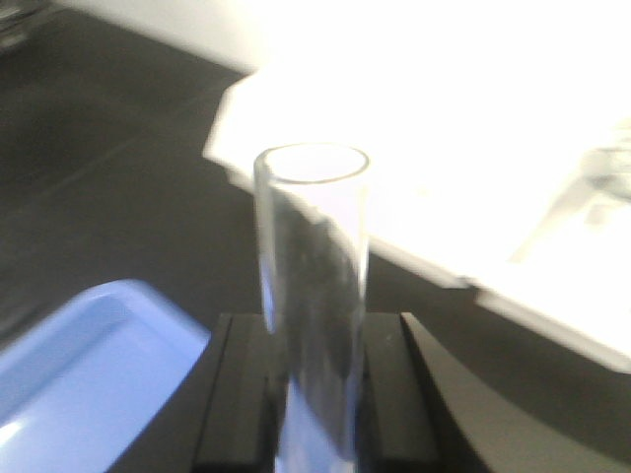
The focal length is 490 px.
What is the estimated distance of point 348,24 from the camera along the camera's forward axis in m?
0.632

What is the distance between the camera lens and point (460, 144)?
60.2 centimetres

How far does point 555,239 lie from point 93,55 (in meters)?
0.767

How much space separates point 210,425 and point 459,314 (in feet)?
1.370

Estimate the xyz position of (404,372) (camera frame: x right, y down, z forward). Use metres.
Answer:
(0.016, 0.028, 0.091)

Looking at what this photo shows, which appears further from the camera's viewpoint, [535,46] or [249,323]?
[535,46]

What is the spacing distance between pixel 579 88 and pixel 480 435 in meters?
0.537

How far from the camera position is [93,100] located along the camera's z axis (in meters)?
0.739

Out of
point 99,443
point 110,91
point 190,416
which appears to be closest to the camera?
point 190,416

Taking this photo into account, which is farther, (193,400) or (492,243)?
(492,243)

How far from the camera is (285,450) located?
102 mm

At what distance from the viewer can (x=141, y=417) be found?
0.395 m

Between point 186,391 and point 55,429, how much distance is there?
15.21 inches

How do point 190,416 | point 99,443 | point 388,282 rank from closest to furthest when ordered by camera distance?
point 190,416, point 99,443, point 388,282

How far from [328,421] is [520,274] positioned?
35.2 centimetres

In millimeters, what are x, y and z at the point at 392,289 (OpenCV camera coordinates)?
(76, 66, 481)

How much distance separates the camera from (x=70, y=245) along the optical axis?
20.91 inches

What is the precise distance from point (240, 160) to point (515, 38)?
31.9 cm

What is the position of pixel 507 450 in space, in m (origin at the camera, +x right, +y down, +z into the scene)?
(0.024, 0.028, 0.062)

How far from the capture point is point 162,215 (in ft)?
1.838

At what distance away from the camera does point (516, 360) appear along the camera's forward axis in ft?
1.400

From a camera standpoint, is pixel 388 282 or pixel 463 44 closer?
pixel 388 282

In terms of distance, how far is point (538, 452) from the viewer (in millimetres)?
62
